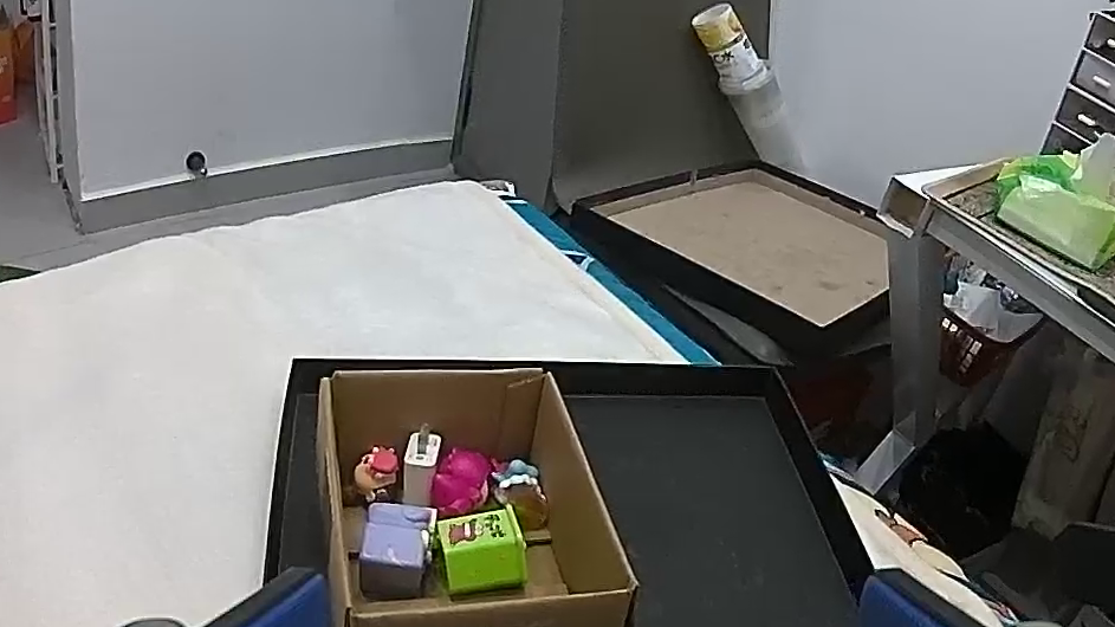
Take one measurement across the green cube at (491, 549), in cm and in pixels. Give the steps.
Physical span ≈ 5.0 cm
Endpoints: (443, 558), (525, 544)
Span in pixels = sqrt((525 - 443)^2 + (558 - 544)^2) = 83 px
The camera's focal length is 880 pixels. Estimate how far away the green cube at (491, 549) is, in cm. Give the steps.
Depth = focal length * physical span / span in pixels = 880 * 5.0 / 83 = 53.0 cm
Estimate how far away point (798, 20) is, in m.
1.254
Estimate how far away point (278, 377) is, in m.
0.697
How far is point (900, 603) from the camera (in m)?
0.118
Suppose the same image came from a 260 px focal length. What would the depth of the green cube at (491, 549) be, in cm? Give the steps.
Depth = focal length * physical span / span in pixels = 260 * 5.0 / 83 = 15.7 cm
